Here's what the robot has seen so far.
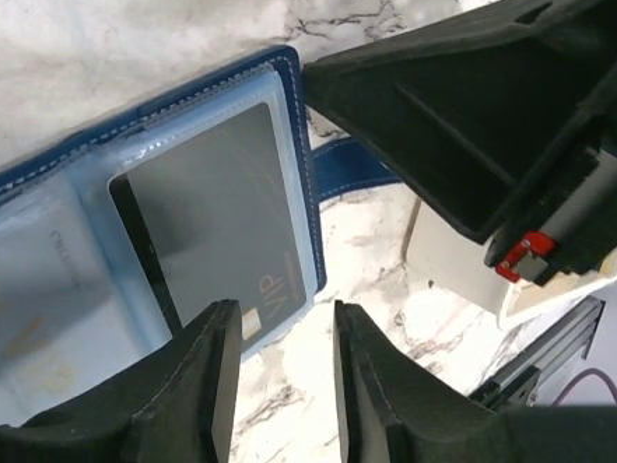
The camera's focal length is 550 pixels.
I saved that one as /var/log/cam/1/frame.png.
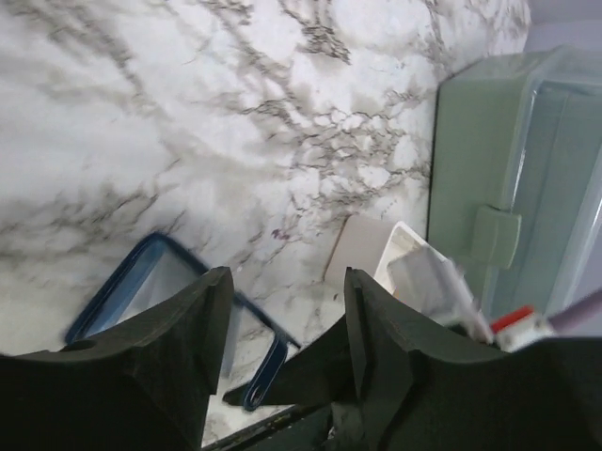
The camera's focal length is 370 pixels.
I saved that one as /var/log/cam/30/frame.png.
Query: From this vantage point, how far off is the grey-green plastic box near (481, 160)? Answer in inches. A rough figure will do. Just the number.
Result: 19
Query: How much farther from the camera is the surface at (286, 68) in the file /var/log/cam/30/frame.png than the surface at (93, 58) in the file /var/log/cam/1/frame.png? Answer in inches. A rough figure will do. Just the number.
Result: 6
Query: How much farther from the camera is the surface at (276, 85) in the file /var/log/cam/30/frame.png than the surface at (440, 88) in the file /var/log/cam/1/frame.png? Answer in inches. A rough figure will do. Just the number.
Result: 5
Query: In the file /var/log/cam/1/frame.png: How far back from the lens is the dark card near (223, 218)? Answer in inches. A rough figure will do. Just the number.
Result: 7
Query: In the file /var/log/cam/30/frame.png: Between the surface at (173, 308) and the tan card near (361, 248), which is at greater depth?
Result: tan card near (361, 248)
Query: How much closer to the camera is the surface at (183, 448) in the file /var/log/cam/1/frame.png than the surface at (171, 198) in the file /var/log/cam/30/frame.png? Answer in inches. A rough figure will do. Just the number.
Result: 6
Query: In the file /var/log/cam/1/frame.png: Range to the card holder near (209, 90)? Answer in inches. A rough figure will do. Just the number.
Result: 6
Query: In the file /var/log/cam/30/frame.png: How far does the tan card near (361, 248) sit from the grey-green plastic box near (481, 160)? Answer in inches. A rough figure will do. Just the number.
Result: 9
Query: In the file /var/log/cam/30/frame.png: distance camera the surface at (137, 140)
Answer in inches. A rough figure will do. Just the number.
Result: 8
